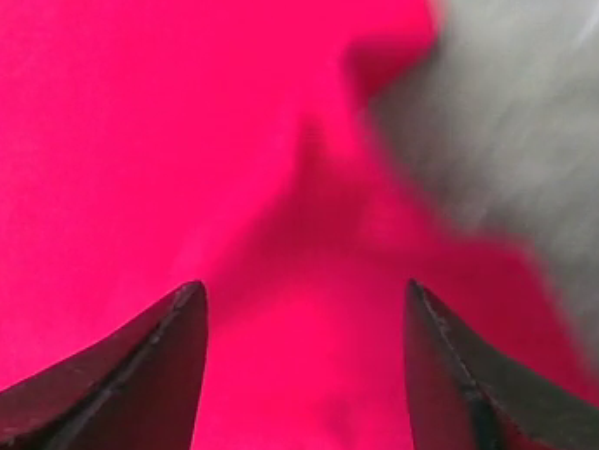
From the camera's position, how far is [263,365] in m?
0.194

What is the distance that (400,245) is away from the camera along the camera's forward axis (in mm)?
172

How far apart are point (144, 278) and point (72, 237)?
2.8 centimetres

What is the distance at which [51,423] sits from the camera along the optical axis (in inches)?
3.01

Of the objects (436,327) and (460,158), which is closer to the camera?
(436,327)

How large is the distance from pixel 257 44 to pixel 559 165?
0.267ft

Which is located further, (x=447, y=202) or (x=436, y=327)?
(x=447, y=202)

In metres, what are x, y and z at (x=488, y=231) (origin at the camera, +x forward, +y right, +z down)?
(0.166, 0.047, 0.002)

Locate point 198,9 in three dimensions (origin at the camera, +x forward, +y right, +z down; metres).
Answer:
(0.181, -0.027, -0.057)

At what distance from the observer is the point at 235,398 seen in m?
0.200

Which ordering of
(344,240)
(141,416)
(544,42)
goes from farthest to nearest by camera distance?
1. (344,240)
2. (544,42)
3. (141,416)

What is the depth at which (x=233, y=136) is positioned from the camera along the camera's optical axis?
0.607 feet

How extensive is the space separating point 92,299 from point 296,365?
0.068 metres

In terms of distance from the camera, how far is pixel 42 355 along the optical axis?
22.5 centimetres

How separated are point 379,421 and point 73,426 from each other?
0.123 metres

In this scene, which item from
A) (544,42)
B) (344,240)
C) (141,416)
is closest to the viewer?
(141,416)

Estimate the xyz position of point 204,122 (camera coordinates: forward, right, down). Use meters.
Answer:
(0.187, -0.026, -0.028)

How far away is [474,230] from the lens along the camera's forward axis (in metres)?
0.168

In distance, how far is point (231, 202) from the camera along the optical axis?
187mm

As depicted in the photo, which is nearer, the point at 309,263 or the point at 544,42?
the point at 544,42

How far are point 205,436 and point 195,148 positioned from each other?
0.087 meters

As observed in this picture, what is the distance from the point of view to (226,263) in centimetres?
18.9

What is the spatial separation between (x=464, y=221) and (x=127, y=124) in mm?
98
